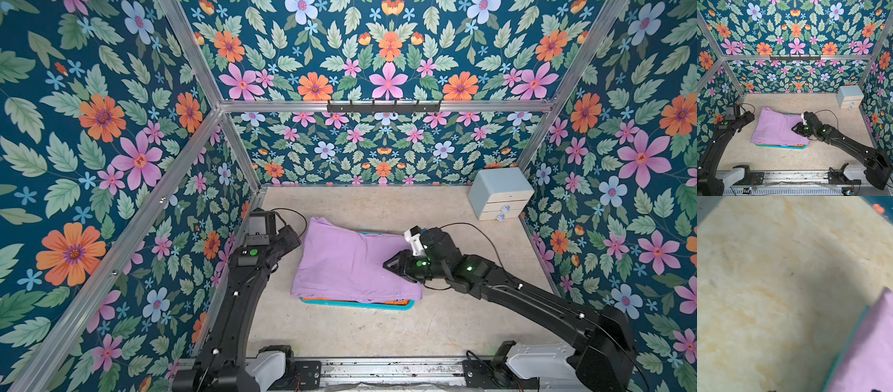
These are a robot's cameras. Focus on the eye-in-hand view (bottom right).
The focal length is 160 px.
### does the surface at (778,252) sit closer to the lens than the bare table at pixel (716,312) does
No

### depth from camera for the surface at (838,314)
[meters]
Approx. 0.309 m

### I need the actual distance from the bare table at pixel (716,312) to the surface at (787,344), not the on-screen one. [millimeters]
Approx. 118 mm

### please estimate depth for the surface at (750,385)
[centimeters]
Approx. 25.4 cm

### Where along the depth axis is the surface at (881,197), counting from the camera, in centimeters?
Approx. 41.0 cm

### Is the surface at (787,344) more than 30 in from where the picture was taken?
No

